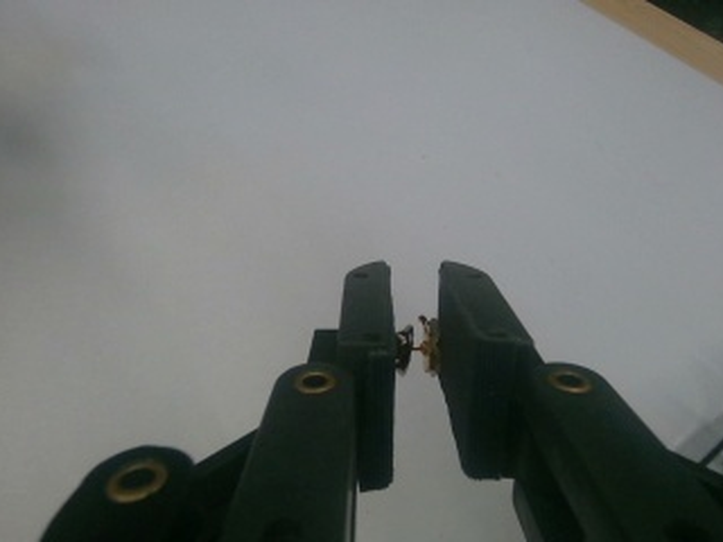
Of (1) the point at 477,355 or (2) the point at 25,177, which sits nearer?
(1) the point at 477,355

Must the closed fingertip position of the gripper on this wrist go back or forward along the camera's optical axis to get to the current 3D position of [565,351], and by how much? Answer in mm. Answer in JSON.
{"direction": "forward", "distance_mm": 115}

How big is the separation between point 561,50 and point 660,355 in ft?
0.855

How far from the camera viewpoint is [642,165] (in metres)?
0.306

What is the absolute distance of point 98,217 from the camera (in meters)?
0.261

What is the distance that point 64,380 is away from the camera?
209 millimetres

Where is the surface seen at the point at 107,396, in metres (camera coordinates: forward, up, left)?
(0.206, -0.053, 0.107)

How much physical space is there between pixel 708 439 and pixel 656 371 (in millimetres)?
33

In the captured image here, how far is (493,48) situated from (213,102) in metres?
0.216

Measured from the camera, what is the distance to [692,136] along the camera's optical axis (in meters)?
0.325

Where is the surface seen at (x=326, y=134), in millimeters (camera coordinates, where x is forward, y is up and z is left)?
(310, 86, 22)

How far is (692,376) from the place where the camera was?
0.223 metres

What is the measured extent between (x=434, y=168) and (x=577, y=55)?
7.15 inches

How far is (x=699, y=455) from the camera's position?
0.202m

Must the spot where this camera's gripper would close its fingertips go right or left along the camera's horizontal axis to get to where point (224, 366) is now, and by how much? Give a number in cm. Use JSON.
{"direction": "left", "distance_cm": 6.9}

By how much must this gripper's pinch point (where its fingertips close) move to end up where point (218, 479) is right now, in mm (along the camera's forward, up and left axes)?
(-54, -18, 26)

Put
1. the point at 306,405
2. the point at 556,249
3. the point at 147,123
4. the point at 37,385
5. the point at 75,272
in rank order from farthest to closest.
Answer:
the point at 147,123 > the point at 556,249 > the point at 75,272 > the point at 37,385 > the point at 306,405

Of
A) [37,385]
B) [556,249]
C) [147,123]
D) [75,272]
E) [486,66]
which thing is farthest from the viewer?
[486,66]

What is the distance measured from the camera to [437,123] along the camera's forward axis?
1.053 ft

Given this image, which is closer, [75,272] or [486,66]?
[75,272]

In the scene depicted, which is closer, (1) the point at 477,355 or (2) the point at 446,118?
(1) the point at 477,355

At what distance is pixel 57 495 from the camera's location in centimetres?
18.3

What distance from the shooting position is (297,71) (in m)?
0.348

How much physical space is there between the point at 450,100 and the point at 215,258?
0.196 m

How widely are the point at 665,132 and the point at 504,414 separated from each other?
1.091 feet

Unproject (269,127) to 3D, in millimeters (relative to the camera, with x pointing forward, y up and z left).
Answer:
(311, 91, 58)

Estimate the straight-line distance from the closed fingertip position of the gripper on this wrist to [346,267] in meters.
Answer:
0.139
